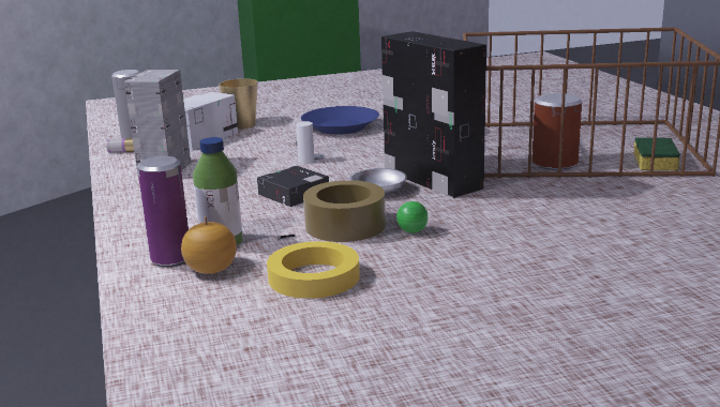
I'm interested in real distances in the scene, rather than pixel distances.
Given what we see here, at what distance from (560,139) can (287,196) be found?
0.43 m

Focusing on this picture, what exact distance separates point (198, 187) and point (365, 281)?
25.8 cm

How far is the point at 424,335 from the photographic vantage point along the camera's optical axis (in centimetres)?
89.4

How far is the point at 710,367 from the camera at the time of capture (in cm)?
81.7

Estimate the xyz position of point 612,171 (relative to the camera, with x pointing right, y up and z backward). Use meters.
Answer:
(0.393, 0.049, -1.332)

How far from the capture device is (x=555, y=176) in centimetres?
133.8

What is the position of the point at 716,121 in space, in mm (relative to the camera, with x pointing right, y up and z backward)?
(664, 153, -1599)

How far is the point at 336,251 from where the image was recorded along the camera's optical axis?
1.05 metres

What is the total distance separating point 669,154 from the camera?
4.401 ft

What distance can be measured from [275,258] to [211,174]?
0.490 ft

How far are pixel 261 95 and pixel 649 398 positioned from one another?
1.33 meters

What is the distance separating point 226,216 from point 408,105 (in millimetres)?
359

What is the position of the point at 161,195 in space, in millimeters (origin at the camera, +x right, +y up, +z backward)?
(-245, 10, -1042)

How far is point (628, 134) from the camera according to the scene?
154.4 centimetres

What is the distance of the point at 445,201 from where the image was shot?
1.26 m

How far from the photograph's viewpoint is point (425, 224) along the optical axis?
1143 millimetres

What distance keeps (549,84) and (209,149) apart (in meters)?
1.06

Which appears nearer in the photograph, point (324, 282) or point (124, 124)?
point (324, 282)

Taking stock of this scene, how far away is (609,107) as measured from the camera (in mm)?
1721
